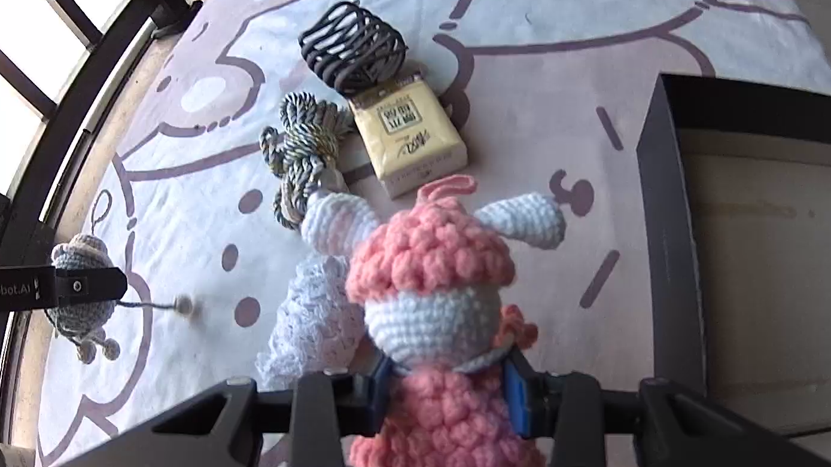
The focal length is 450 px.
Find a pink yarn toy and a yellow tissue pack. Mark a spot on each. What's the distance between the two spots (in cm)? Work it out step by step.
Pink yarn toy: pixel (426, 272), depth ≈ 12.0 cm
Yellow tissue pack: pixel (413, 143), depth ≈ 25.8 cm
Gap in the image plane ≈ 6.9 cm
Depth gap = 25.8 − 12.0 = 13.8 cm
Total distance = √(gap in the image plane² + depth gap²) = √(6.9² + 13.8²) = 15.4 cm
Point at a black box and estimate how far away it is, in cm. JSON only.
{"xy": [782, 200], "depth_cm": 22.7}
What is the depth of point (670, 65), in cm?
28.6
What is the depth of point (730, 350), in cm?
20.0
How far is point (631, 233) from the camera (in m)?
0.240
